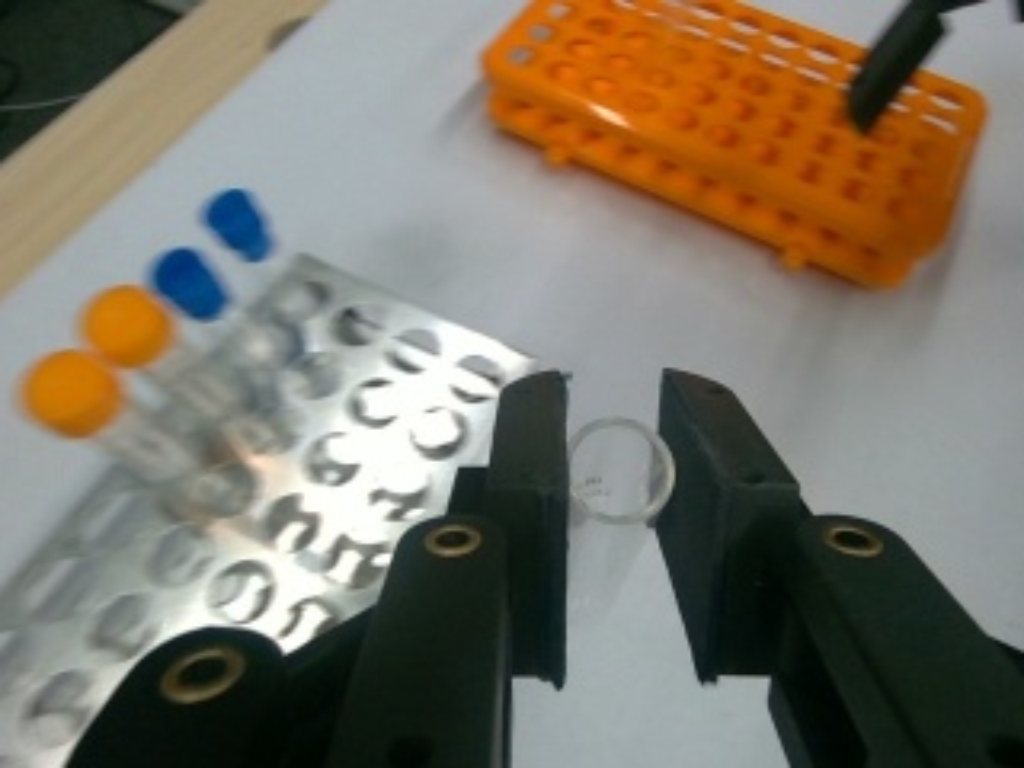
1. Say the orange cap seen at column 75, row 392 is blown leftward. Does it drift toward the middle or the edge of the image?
the edge
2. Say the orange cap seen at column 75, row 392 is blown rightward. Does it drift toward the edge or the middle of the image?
the middle
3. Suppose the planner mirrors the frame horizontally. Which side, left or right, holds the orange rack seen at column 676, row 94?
left
